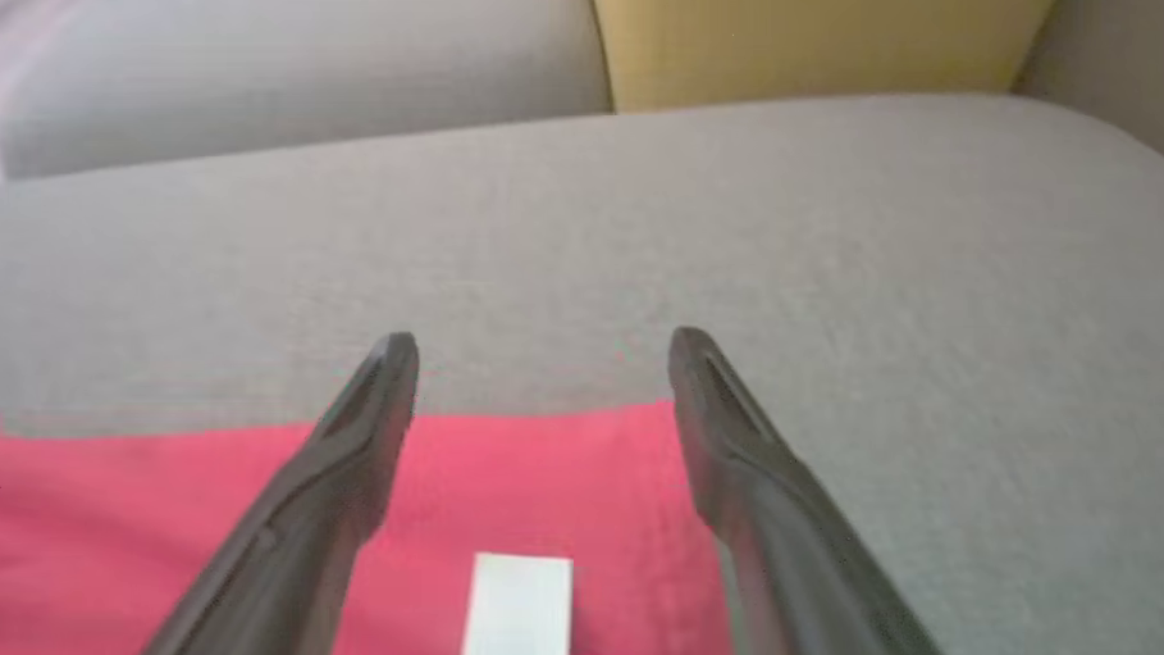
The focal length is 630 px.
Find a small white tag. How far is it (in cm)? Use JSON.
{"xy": [517, 624], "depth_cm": 16.0}
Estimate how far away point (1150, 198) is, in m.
0.30
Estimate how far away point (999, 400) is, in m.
0.22
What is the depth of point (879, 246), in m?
0.27
